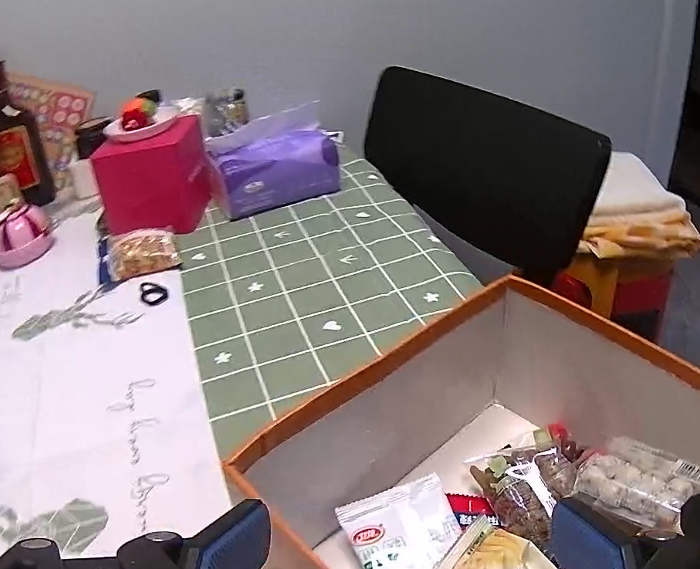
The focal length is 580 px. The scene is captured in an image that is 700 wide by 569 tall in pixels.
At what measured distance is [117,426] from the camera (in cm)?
42.2

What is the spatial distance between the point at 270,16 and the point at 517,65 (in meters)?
0.481

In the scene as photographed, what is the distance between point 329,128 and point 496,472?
0.778 meters

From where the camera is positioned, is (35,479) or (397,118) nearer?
(35,479)

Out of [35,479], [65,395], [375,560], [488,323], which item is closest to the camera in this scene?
[375,560]

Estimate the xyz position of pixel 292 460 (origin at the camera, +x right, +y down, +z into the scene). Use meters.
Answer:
(-0.029, 0.086, 0.274)

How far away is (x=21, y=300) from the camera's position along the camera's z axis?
599mm

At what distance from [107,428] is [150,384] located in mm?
55

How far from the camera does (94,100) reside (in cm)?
83.1

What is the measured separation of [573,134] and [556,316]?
0.312 meters

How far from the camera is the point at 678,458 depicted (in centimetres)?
28.9

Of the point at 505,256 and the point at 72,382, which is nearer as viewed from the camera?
the point at 72,382

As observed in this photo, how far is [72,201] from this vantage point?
2.698ft

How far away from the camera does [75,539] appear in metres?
0.334

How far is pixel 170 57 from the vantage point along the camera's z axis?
838mm

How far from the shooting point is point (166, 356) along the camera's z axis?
48.9cm

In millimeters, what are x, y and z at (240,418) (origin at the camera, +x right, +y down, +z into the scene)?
(-84, 99, 420)

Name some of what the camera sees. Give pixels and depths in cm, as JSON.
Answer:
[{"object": "black clip", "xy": [154, 294], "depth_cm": 57.2}, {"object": "red box", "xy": [153, 184], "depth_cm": 64.4}, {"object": "pink cup", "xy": [19, 235], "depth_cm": 65.0}, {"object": "purple tissue pack", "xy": [276, 169], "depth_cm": 68.0}, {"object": "snack bag", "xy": [143, 254], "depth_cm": 59.6}, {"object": "white runner", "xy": [44, 397], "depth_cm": 45.7}]
